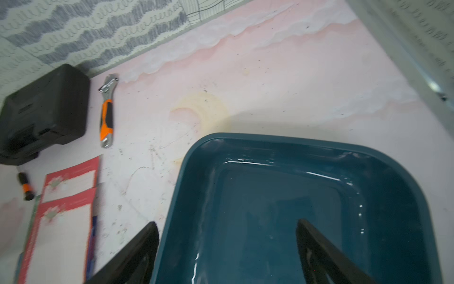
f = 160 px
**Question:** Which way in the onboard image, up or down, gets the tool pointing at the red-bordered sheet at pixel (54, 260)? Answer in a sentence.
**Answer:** Camera frame says down.

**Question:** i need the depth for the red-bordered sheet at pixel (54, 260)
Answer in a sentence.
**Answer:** It's roughly 30.1 cm from the lens.

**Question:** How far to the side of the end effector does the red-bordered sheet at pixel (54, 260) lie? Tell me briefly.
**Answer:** 32.4 cm left or so.

